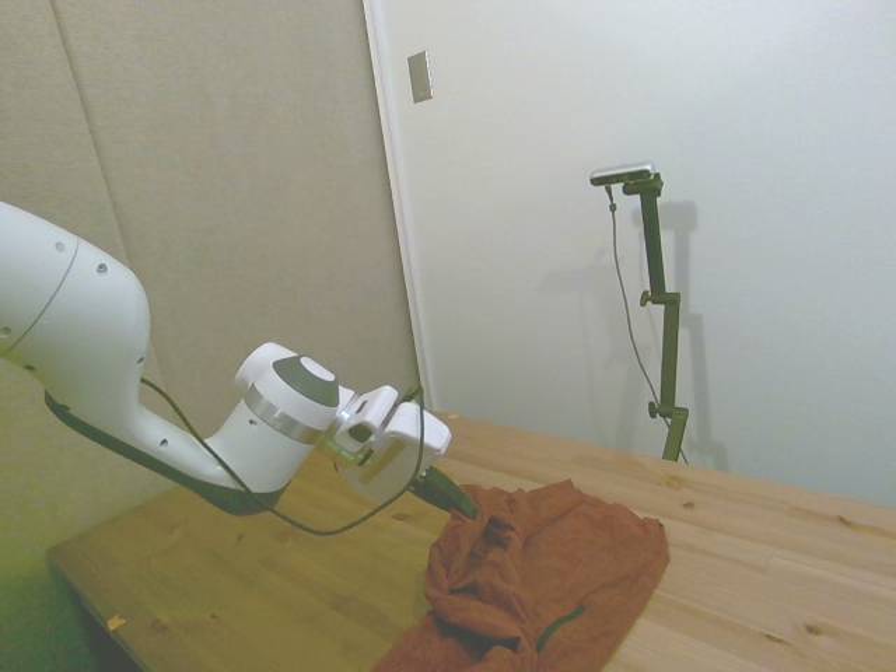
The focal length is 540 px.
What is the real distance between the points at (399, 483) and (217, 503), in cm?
22.8
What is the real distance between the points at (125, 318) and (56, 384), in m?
0.075
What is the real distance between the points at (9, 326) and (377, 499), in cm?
48.3
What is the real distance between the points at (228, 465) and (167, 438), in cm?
6.8
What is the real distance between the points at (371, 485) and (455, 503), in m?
0.119
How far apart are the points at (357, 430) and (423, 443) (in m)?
0.080
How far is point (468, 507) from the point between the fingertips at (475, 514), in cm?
1.9
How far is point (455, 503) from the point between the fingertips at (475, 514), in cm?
3.9
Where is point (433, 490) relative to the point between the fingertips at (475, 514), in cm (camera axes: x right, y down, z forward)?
-5.5, -3.7, -1.9
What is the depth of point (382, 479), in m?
0.714
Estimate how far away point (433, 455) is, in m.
0.640
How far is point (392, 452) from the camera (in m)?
0.672
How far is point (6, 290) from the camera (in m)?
0.374
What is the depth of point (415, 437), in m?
0.626
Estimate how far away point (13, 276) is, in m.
0.375
